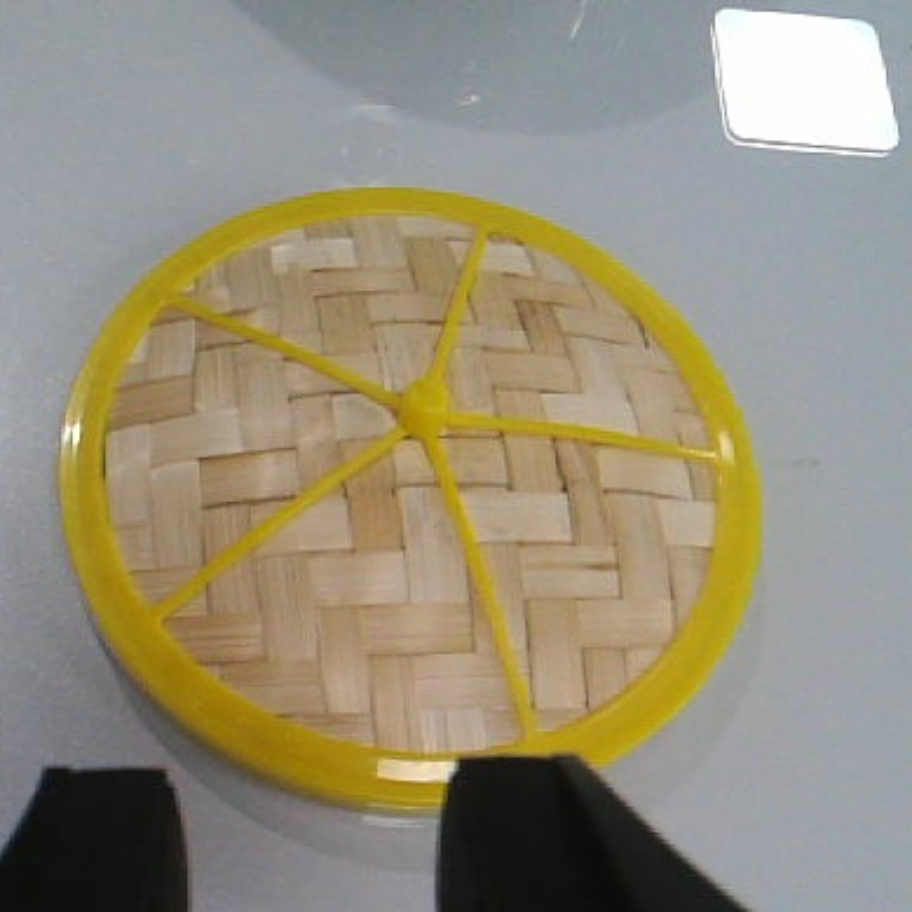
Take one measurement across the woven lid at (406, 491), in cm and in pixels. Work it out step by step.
Physical span ≈ 21.8 cm
Opposite edges: (83, 576), (732, 407)
Span in the image = √((732 - 83)² + (576 - 407)²) = 671 px
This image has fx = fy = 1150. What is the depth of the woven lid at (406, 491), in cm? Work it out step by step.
Depth = focal length · physical span / span in the image = 1150 · 21.8 / 671 = 37.4 cm
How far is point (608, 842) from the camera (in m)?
0.09
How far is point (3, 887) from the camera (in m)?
0.09
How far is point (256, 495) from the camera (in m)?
0.34
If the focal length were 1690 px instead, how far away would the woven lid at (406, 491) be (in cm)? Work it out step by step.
Depth = focal length · physical span / span in the image = 1690 · 21.8 / 671 = 54.9 cm
